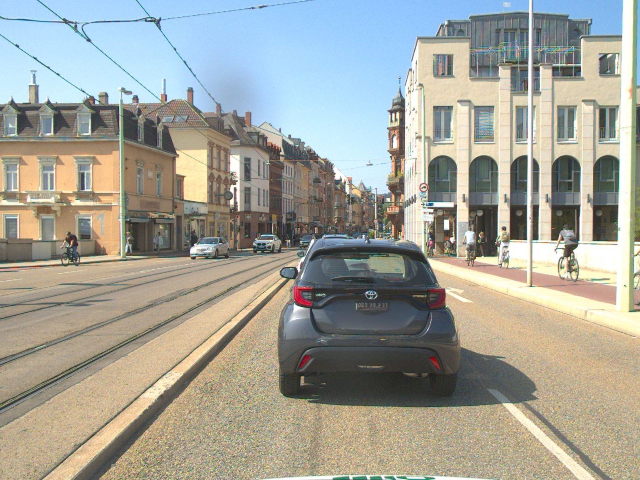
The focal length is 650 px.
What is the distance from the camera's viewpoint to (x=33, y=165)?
1907 inches

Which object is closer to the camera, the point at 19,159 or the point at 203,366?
the point at 203,366

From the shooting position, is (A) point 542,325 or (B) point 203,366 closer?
(B) point 203,366

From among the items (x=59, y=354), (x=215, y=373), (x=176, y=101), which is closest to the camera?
(x=215, y=373)

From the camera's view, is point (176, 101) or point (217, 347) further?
point (176, 101)

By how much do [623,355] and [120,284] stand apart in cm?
1526

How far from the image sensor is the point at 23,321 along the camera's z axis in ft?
37.2

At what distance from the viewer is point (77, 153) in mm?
47972

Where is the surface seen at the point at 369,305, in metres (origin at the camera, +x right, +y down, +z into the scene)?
(0.45, 0.58, 5.91)

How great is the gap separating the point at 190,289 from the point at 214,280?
3465 mm

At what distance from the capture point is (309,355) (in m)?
5.81

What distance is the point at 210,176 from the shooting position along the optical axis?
67.6 m

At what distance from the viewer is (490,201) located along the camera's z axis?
44.7 meters

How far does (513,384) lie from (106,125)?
150 feet

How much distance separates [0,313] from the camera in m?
12.7

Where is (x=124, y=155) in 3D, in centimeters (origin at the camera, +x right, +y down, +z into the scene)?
(-1443, -599, 4834)

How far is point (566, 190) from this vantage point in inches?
1752

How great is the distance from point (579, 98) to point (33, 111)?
1555 inches

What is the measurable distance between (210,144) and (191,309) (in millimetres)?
56246

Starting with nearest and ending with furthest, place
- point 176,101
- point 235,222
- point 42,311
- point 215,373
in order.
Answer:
1. point 215,373
2. point 42,311
3. point 176,101
4. point 235,222

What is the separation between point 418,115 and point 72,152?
82.8ft

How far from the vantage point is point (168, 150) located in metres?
56.8

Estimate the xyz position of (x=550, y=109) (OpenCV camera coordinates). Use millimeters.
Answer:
(15966, -8629, 44052)
